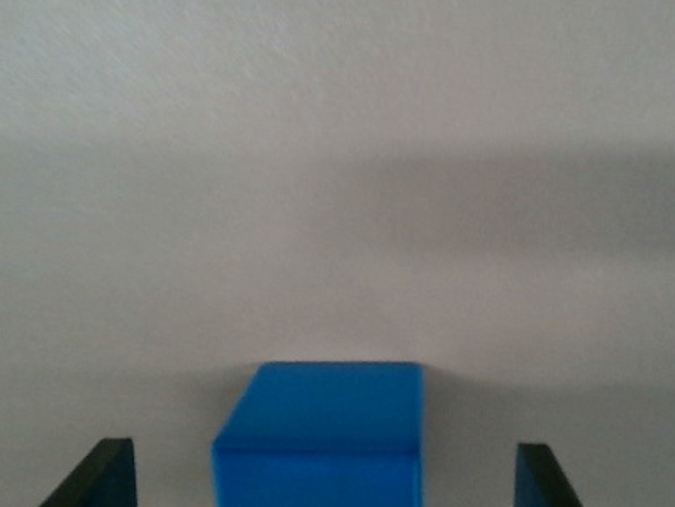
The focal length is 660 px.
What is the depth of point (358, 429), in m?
0.16
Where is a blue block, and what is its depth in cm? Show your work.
Location: (323, 487)
Endpoints: (216, 493), (423, 491)
Apparent size = √((423 − 216)² + (493 − 491)²) = 207 px
Physical size ≈ 4.7 cm
Depth = focal length × physical size ÷ apparent size = 660 × 4.7 ÷ 207 = 15.0 cm
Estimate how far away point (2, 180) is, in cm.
19.2
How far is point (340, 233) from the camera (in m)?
0.19
